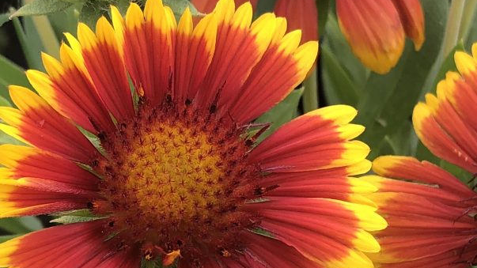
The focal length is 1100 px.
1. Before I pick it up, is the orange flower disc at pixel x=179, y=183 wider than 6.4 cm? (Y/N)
N
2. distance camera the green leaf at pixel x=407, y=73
roughly 23.7 cm
